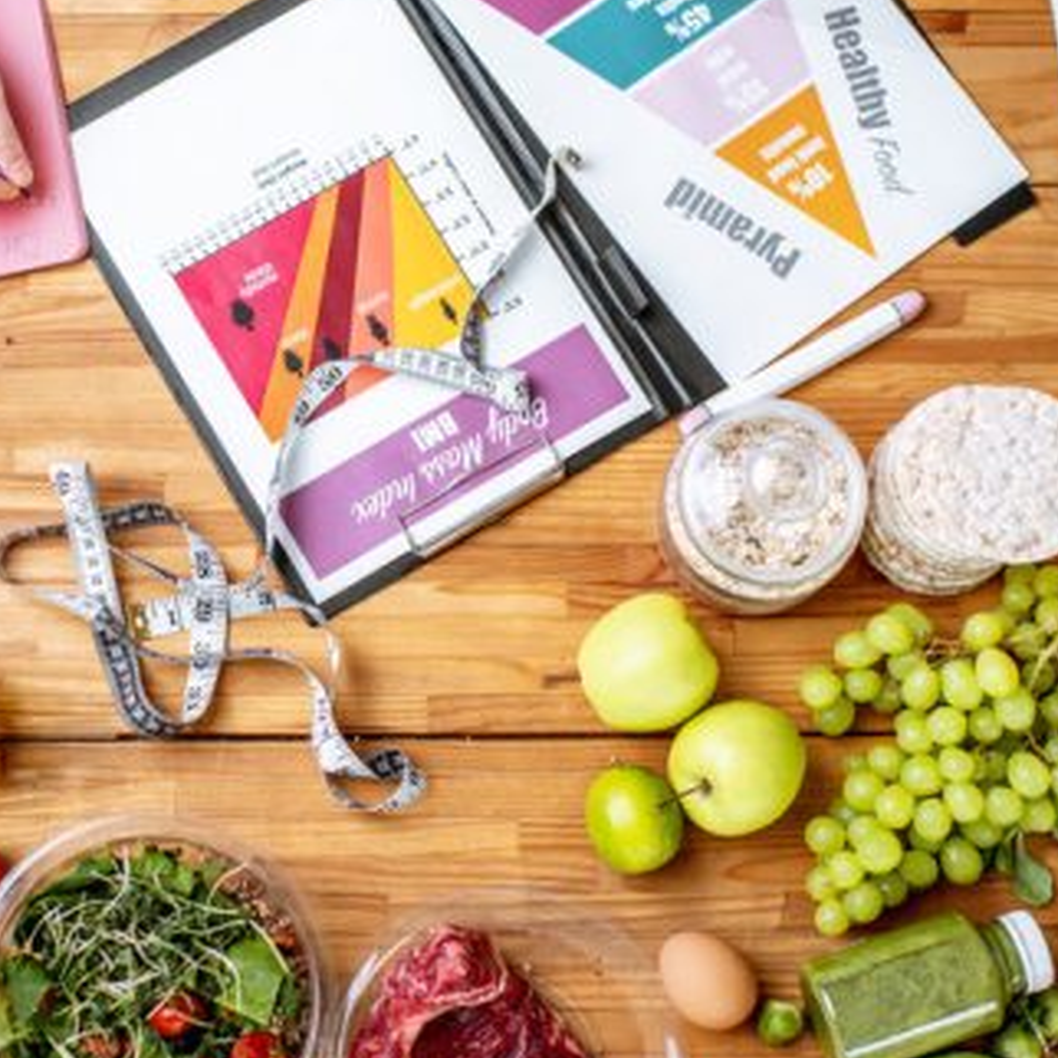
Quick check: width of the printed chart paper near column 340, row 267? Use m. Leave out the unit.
0.22
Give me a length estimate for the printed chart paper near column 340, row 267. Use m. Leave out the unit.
0.31
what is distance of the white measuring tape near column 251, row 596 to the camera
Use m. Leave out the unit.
1.20
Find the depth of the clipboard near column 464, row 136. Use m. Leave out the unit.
1.25
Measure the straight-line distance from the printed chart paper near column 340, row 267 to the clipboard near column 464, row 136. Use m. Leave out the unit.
0.11
